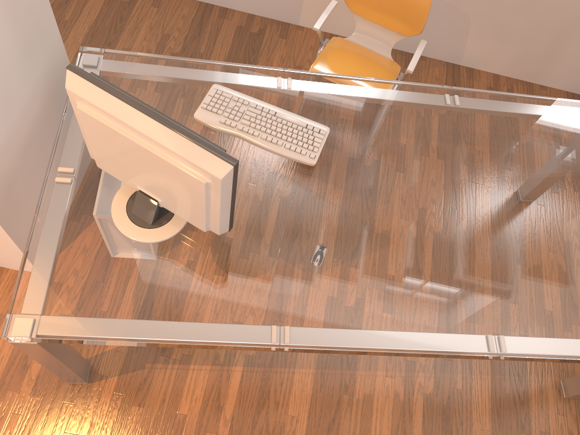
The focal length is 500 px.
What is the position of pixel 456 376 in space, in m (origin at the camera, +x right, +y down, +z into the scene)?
(0.75, 0.72, 2.26)

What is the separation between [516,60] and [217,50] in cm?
183

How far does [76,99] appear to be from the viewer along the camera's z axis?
133 cm

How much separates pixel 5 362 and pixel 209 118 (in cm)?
130

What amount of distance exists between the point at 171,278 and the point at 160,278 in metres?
0.03

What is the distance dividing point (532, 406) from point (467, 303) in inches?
39.4

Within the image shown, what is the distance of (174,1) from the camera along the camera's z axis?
3101 millimetres

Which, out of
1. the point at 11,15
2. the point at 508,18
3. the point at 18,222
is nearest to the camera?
the point at 11,15

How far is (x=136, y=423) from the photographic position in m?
1.99

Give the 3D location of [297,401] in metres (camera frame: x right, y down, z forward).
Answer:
(0.03, 0.78, 2.12)

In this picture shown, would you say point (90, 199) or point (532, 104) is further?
point (532, 104)

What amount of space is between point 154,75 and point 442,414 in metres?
1.83

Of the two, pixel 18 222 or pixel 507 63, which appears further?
pixel 507 63

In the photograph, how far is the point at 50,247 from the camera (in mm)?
1503

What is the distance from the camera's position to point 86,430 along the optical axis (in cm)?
196

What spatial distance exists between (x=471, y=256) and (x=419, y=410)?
2.80ft

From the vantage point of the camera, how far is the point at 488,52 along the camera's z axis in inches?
122

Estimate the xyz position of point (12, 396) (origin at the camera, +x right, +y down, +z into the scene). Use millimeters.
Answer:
(-1089, 704, 1973)

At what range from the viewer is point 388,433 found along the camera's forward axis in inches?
83.2

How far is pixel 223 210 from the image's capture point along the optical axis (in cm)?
141

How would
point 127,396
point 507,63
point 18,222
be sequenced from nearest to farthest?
1. point 18,222
2. point 127,396
3. point 507,63

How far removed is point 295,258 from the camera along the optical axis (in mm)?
1600
